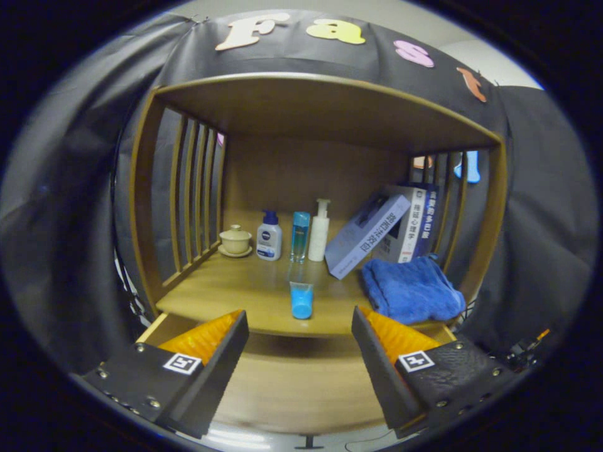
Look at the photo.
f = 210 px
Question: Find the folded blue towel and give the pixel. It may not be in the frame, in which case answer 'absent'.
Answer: (411, 290)

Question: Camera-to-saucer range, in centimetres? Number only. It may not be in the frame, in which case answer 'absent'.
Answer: 49.5

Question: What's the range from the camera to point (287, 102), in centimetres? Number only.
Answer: 26.6

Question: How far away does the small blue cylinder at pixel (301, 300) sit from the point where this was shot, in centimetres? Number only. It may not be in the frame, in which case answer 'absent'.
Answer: 29.2

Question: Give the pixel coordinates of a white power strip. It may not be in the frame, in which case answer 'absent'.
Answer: absent

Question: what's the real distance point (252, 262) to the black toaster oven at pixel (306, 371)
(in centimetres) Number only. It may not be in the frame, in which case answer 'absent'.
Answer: absent

